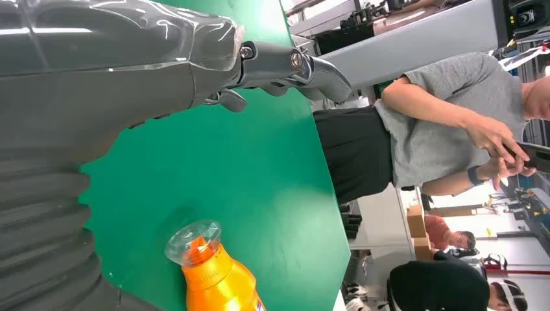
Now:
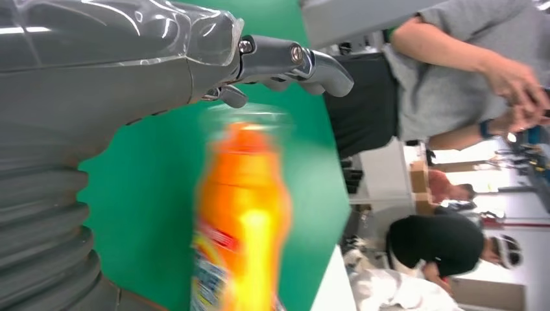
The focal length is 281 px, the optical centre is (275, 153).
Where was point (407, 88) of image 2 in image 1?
[399, 139]
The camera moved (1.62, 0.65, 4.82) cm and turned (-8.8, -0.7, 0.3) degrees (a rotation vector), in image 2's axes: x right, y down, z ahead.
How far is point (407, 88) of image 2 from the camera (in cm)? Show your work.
In image 1: (399, 139)
Lens distortion: small
With the camera's turn undone = (399, 139) rotated by (8.8, 0.7, -0.3) degrees = (405, 94)
Disparity in y = 94 - 88 = 6 px, too small to triangulate
Estimated depth ≈ 71.1 cm
